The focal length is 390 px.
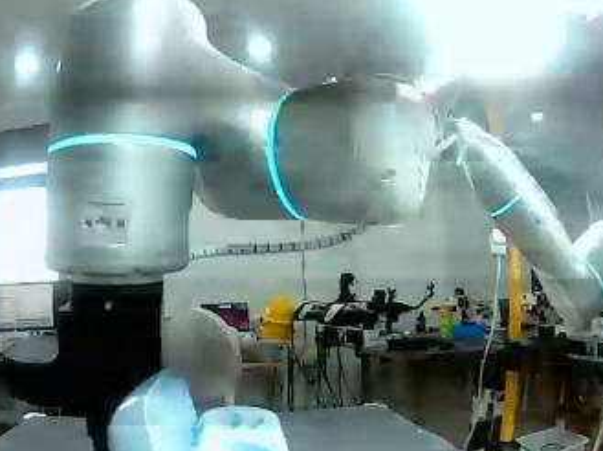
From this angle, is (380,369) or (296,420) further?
(380,369)

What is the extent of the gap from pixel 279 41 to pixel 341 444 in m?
2.450

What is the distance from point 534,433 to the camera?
1600 mm

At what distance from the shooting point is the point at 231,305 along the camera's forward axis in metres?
2.480

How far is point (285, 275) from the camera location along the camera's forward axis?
9.309ft

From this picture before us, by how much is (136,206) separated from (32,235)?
310.5 centimetres

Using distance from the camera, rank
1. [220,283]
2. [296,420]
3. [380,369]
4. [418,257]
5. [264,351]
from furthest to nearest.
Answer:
[418,257] → [220,283] → [264,351] → [380,369] → [296,420]

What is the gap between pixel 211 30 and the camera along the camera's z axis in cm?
218.4

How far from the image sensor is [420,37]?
233.3cm

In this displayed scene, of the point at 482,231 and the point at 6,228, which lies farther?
the point at 482,231

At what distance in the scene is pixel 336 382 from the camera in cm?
239.9

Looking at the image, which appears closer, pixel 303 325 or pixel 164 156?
pixel 164 156

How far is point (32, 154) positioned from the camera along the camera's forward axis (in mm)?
2608

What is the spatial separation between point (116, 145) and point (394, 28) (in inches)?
100.84

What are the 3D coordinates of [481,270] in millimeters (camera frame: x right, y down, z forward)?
(1596, 312, 3147)

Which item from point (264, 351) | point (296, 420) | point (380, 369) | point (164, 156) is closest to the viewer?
point (164, 156)

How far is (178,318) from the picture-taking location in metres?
1.265

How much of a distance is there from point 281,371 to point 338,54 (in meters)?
2.208

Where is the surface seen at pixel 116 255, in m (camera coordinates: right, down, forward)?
(-0.096, 0.013, 0.186)

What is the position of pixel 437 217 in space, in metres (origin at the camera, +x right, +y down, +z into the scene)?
(1.155, -0.113, 3.168)

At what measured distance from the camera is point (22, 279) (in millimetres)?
2439

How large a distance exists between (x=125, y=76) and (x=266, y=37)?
2.442 metres

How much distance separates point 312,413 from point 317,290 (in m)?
2.224
